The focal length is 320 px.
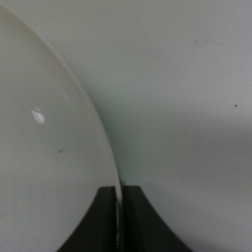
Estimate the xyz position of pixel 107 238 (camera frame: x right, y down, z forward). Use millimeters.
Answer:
(-5, 29, 81)

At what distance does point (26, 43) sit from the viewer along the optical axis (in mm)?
135

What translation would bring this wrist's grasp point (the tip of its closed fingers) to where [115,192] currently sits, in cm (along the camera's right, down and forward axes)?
(-0.4, -0.8, -0.9)

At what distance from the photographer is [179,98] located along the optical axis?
0.448ft

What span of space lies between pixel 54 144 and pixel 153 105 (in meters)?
0.05

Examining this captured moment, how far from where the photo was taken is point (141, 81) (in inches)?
5.48

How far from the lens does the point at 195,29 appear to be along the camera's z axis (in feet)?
0.43

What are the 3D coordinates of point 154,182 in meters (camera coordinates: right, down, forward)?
(0.012, 0.025, 0.140)

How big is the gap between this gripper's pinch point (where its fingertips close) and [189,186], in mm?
33

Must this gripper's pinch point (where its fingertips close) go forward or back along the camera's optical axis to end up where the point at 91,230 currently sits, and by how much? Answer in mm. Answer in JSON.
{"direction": "back", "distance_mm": 36}

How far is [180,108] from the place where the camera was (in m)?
0.14

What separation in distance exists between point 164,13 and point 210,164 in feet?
0.22

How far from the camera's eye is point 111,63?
0.14m

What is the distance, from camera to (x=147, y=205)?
0.321 feet

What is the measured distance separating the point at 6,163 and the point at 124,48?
7.3 cm

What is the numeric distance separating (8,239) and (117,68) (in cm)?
9.1

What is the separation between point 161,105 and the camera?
139 millimetres

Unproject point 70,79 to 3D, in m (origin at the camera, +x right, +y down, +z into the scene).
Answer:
(-0.025, -0.021, 0.140)

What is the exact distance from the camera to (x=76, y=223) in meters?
0.14

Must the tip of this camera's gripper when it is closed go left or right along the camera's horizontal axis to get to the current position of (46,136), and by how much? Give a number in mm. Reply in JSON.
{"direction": "left", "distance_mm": 35}

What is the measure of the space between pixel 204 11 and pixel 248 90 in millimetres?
37

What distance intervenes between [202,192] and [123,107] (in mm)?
50
